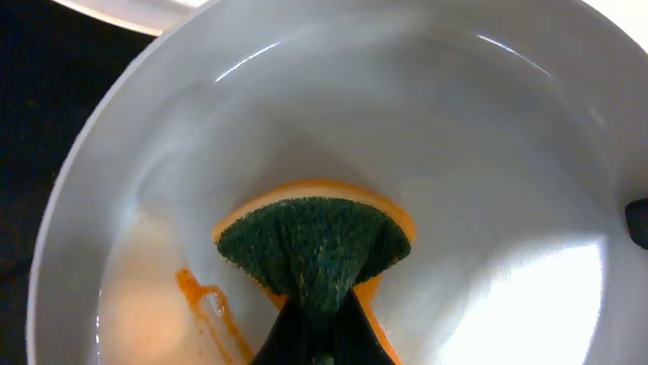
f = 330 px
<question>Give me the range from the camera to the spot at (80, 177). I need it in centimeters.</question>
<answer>9 centimeters, roughly.</answer>
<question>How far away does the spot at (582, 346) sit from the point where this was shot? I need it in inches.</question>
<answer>5 inches, roughly.</answer>
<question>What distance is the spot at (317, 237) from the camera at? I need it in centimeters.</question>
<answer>Approximately 8 centimeters.</answer>
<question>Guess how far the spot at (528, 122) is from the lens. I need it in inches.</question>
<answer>Close to 5 inches.</answer>
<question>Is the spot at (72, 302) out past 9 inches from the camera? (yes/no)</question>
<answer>no</answer>
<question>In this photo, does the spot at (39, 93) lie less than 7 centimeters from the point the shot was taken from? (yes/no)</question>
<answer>no</answer>
